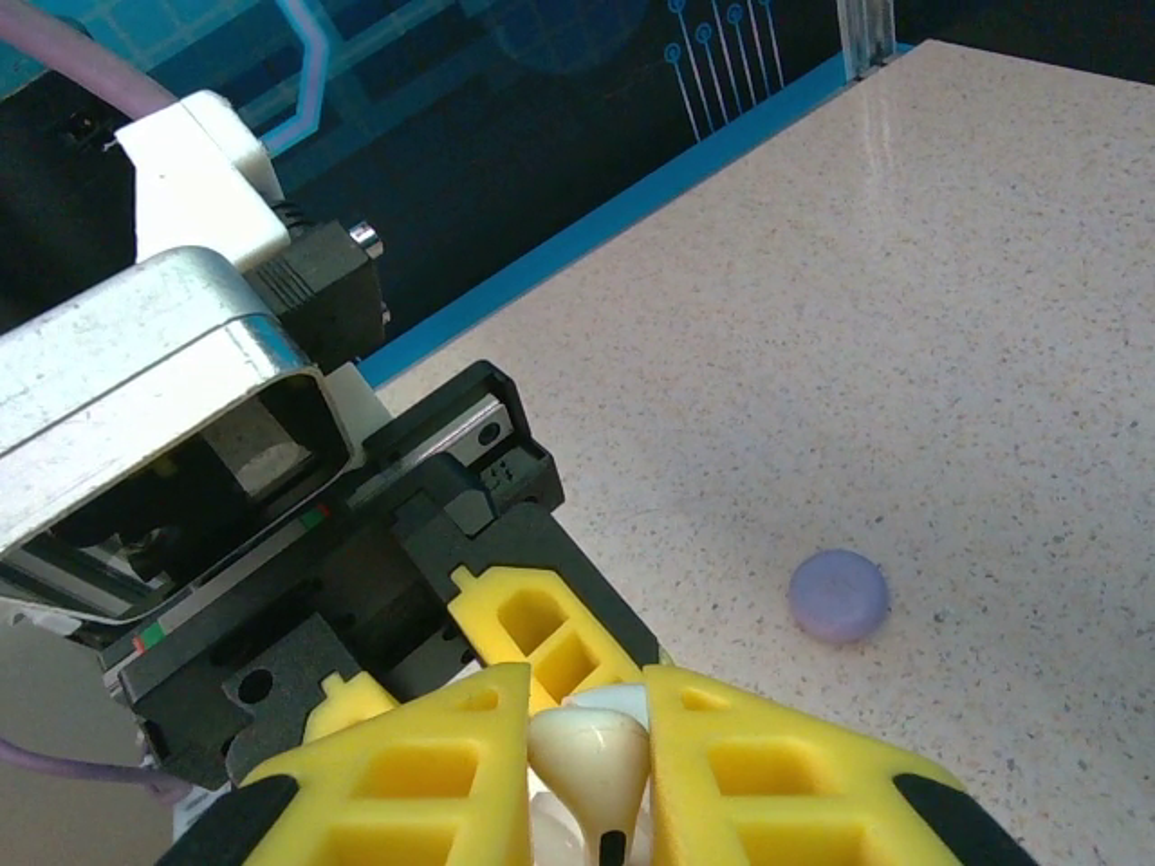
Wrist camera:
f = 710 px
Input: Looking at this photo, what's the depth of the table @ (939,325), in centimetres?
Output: 47.0 centimetres
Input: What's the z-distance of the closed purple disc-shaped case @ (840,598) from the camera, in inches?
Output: 14.2 inches
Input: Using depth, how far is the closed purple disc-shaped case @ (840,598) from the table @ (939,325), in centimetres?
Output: 22.0 centimetres
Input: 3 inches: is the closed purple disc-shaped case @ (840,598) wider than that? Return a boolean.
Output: False
